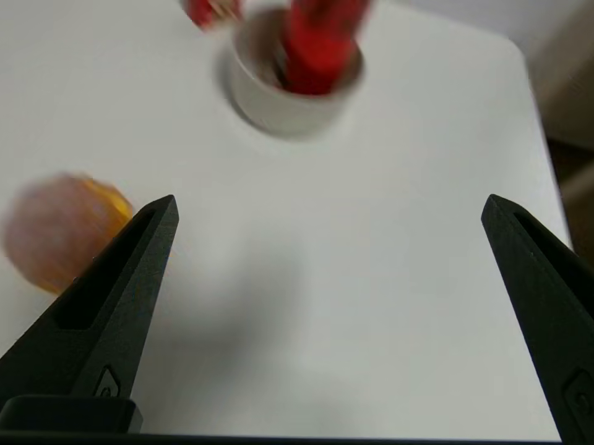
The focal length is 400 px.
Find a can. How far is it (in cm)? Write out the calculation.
Location: (321, 49)
Endpoints: (283, 47), (356, 47)
Size in pixels = 356 - 283 = 73 px
Actual size ~ 6.1 cm
Depth = focal length * actual size / size in pixels = 400 * 6.1 / 73 = 33.4 cm
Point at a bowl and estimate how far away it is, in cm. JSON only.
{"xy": [272, 105], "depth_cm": 33.0}
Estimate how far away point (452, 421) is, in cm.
28.1
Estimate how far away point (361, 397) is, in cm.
27.4
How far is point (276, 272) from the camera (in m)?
0.305
